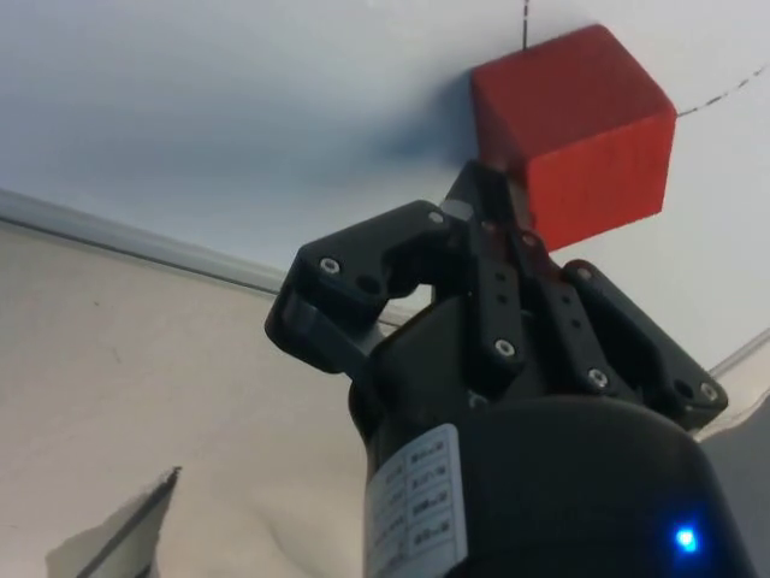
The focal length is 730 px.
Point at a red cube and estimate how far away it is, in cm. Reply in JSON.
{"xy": [573, 119], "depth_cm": 23.1}
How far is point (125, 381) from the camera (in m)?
0.348
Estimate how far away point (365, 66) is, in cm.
25.4
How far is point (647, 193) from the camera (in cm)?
24.8
